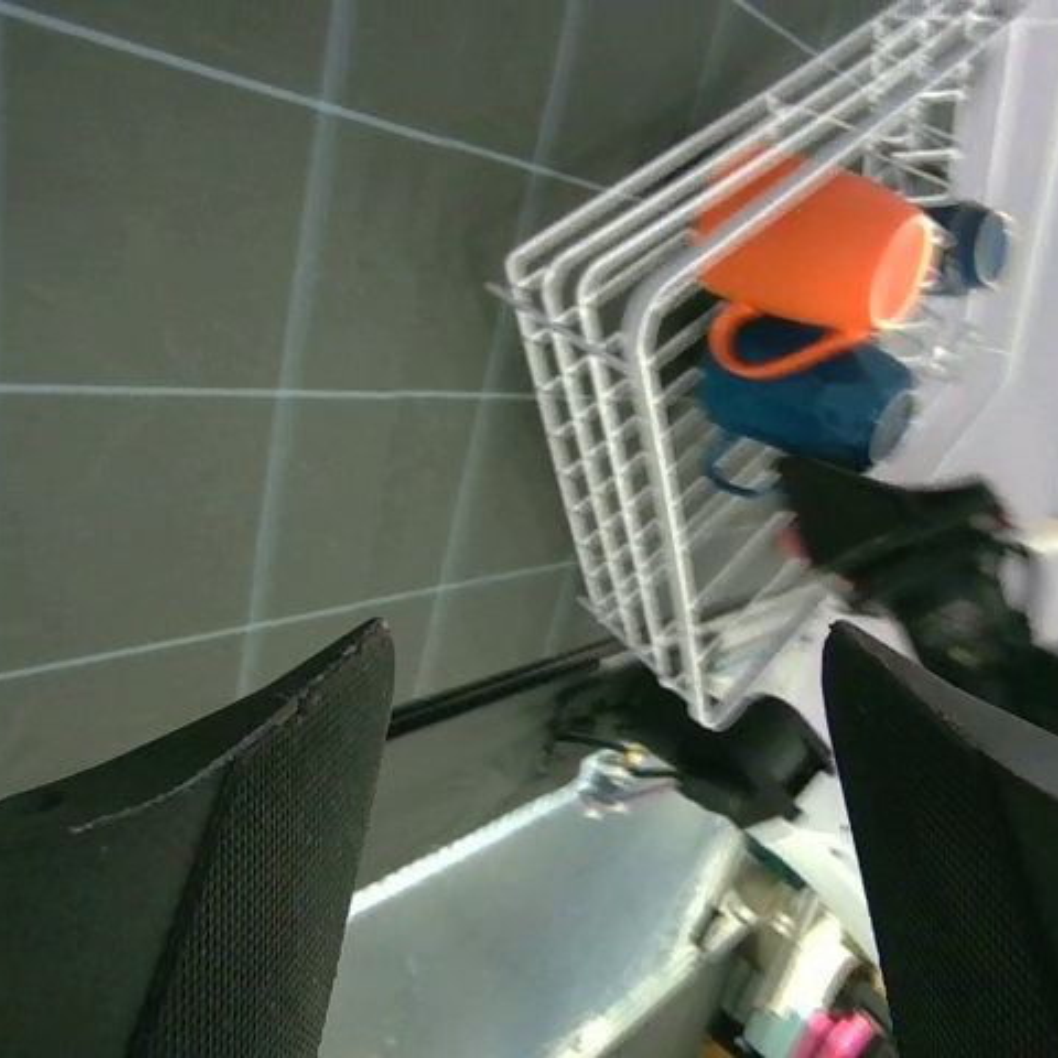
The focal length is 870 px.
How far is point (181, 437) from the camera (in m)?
0.322
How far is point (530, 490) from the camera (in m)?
0.488
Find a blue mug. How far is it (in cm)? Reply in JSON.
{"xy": [840, 408], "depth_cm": 46.9}
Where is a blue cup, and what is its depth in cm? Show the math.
Location: (973, 254)
Opposite edges: (968, 201), (970, 289)
Apparent size = √((970 - 968)² + (289 - 201)²) = 88 px
Physical size ≈ 5.9 cm
Depth = focal length × physical size / apparent size = 870 × 5.9 / 88 = 58.3 cm
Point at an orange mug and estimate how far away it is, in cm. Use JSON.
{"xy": [840, 263], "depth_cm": 41.1}
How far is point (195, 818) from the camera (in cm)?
7.7
